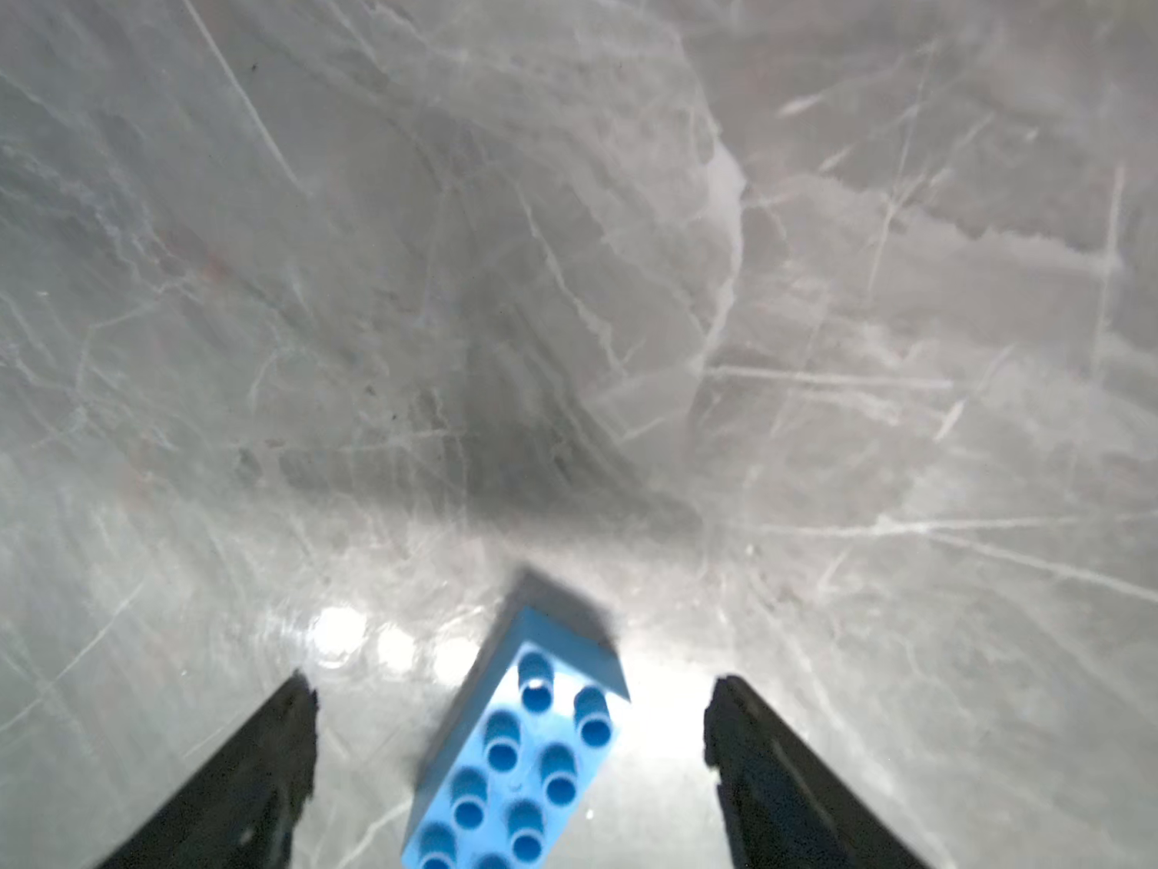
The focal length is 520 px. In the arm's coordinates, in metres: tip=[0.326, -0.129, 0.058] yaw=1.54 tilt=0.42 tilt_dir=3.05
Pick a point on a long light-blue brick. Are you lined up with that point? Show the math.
Long light-blue brick: at (511, 778)
Where the gripper would land: (519, 605)
Gap right in the picture ≈ -0.003 m
Gap up in the picture ≈ -0.036 m
Picture right, in the arm's axes = (cos(yaw), sin(yaw)) = (cos(1.54), sin(1.54)) = (0.031, 1.000)
Picture up, in the arm's axes = (-sin(yaw), cos(yaw)) = (-1.000, 0.031)
Move = gap right · picture right + gap up · picture up = -0.003 · (0.031, 1.000) + (-0.036) · (-1.000, 0.031) = (0.036, -0.004) m
New position = tip + move = (0.326, -0.129) + (0.036, -0.004) = (0.362, -0.133) m
Distance to move = √(0.036² + (-0.004)²) = 0.036 m
Lined up (within 0.02 m)? 0.036 ≥ 0.02, so no
